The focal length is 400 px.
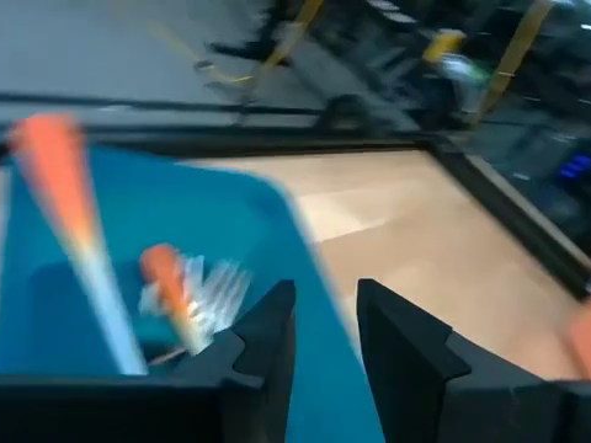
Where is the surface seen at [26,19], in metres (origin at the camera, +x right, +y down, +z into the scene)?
(-1.303, -0.981, 1.894)

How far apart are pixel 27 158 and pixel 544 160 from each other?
3.576 metres

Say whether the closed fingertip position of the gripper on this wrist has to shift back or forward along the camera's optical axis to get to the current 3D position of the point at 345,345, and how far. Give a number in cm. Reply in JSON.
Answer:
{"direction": "forward", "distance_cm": 5.7}

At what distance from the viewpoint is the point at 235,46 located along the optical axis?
2.911 meters

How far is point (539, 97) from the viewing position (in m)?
3.001

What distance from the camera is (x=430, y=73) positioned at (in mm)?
1772

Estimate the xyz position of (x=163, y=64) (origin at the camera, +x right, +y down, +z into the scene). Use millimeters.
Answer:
(-739, -875, 2208)

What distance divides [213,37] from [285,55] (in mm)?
634

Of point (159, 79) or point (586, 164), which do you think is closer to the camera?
point (159, 79)

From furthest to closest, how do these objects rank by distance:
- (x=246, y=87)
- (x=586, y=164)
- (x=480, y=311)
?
(x=586, y=164) → (x=246, y=87) → (x=480, y=311)

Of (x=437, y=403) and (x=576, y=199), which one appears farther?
(x=576, y=199)

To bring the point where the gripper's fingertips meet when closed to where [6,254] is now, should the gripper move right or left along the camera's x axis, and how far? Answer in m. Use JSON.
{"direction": "left", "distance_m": 0.100}

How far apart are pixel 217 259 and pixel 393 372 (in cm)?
16.9

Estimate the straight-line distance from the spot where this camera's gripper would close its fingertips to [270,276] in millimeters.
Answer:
109

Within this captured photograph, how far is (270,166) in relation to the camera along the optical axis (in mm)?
359

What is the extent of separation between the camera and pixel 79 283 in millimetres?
194

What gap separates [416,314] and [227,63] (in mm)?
2771

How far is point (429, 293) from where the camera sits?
13.45 inches

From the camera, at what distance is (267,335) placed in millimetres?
71

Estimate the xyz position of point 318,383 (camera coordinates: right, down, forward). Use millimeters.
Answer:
(10, 73, 178)

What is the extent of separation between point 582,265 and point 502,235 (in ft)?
0.418

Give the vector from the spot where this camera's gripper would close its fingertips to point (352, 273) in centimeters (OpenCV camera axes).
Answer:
(3.6, 2.0, 19.9)

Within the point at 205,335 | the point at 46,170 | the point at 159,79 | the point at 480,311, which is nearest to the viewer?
the point at 46,170

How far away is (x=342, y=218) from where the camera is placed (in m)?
0.359

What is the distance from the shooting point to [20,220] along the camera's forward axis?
0.138 m

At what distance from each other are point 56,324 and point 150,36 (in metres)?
2.605

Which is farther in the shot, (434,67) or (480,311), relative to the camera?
(434,67)
